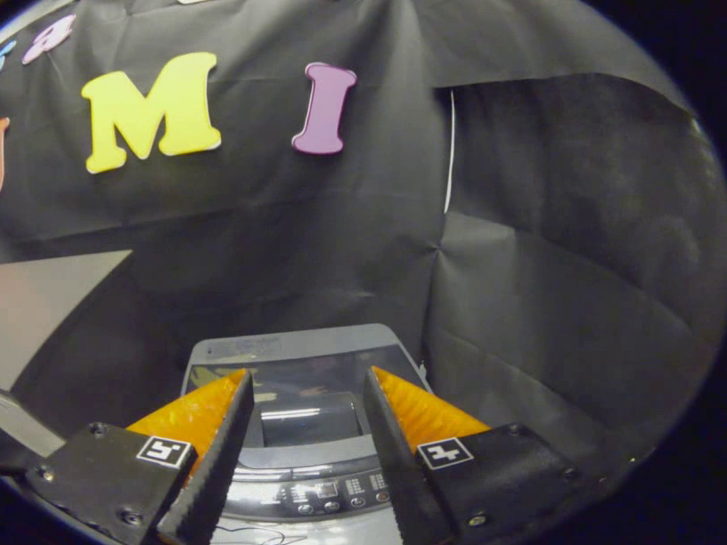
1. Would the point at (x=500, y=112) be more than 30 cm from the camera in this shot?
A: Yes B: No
A
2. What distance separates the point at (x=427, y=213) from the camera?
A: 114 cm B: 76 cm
B
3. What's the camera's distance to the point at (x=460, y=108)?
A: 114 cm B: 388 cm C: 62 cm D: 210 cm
C
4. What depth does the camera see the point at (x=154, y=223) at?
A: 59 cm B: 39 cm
A
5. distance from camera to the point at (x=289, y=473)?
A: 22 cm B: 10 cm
A
